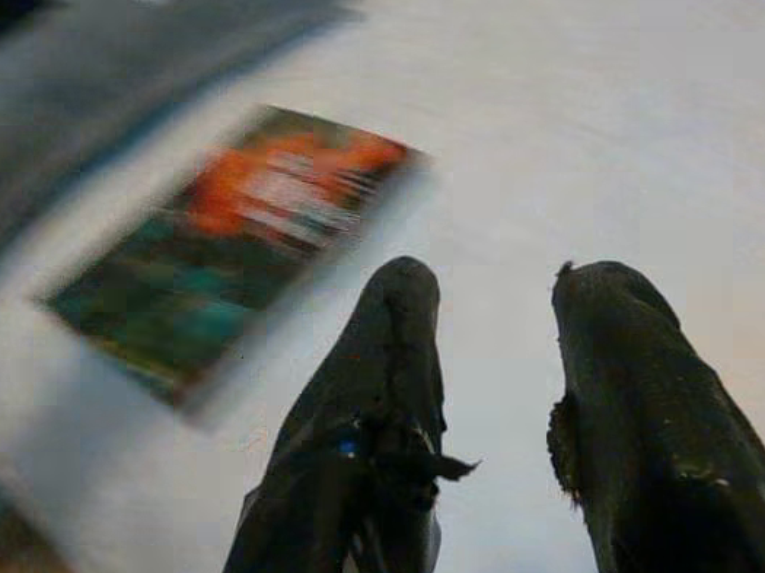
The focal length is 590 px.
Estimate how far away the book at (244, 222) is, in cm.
36.7
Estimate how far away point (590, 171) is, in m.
0.39
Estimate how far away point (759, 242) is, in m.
0.33
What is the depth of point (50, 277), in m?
0.40
